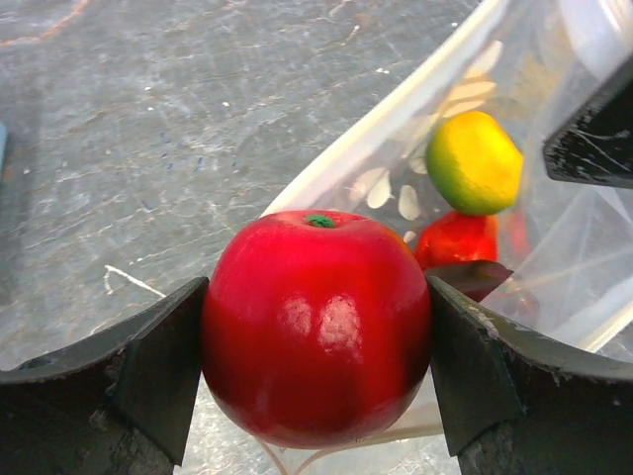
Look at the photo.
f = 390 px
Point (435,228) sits 29.3cm from the camera.
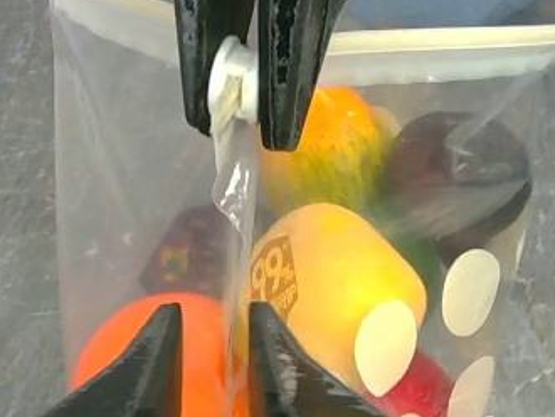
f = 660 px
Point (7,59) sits 54.7cm from the camera.
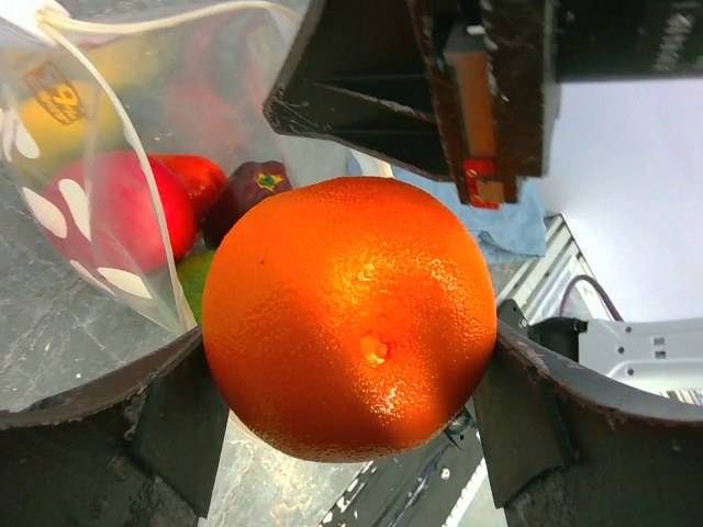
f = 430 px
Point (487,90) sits 8.4cm from the camera.
